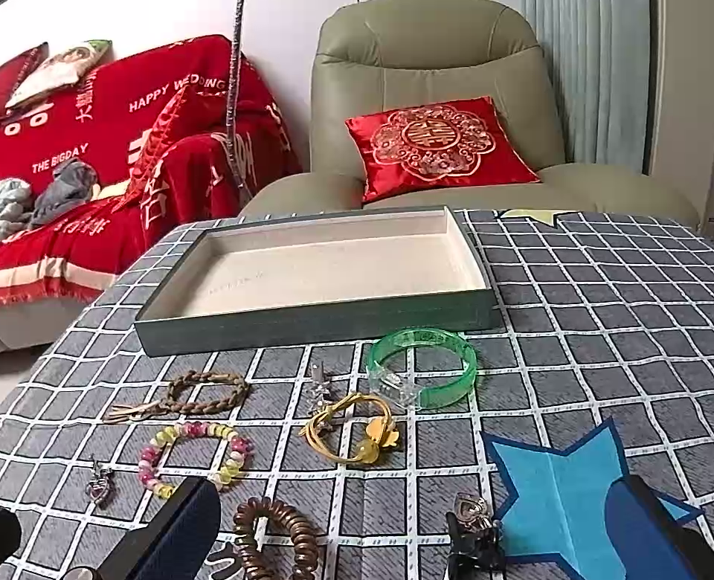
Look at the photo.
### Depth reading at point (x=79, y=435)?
Measured from the camera, point (x=79, y=435) is 284 millimeters away.

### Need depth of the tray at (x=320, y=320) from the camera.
The tray at (x=320, y=320) is at a depth of 343 millimeters.

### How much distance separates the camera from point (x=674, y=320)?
Point (x=674, y=320) has a depth from the camera of 331 millimeters.

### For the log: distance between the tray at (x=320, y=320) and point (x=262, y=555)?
The vector from the tray at (x=320, y=320) to point (x=262, y=555) has a length of 183 millimeters.

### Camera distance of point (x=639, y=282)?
The depth at point (x=639, y=282) is 398 millimeters.

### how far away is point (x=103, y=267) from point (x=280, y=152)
As the crow flies, point (x=280, y=152) to point (x=103, y=267) is 769 millimeters.

